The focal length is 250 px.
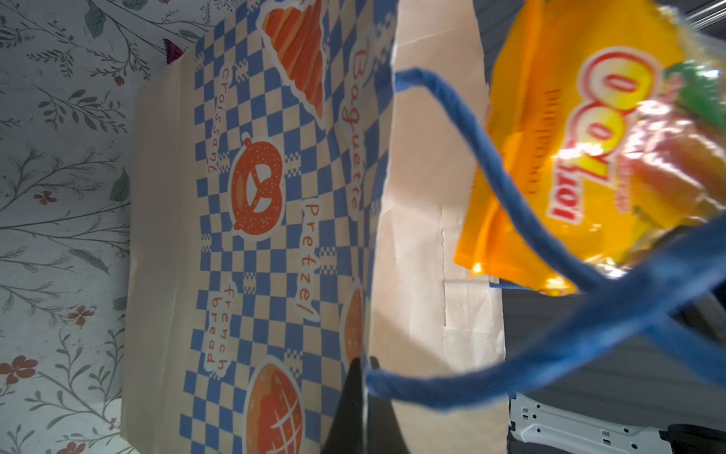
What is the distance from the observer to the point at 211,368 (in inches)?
6.94

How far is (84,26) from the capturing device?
26.7cm

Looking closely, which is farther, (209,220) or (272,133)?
(209,220)

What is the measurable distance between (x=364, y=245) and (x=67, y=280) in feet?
0.989

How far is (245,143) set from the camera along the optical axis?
16.1 cm

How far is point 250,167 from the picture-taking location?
0.160 meters

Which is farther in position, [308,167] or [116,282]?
[116,282]

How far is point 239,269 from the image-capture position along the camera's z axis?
0.545 ft

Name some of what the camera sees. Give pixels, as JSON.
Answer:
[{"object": "blue cord handle", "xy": [492, 167]}]

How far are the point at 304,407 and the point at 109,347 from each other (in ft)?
0.780

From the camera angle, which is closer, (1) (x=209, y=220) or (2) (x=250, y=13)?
(2) (x=250, y=13)

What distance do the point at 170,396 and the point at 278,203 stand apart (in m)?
0.177

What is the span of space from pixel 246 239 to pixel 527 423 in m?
0.550

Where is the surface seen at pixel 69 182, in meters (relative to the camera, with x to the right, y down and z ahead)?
(-0.279, -0.039, 0.240)

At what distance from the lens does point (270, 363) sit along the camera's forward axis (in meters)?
0.150

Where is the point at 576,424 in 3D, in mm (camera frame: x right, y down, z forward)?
(350, 301, 413)

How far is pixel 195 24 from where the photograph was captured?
0.346 meters

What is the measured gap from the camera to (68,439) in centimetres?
21.5
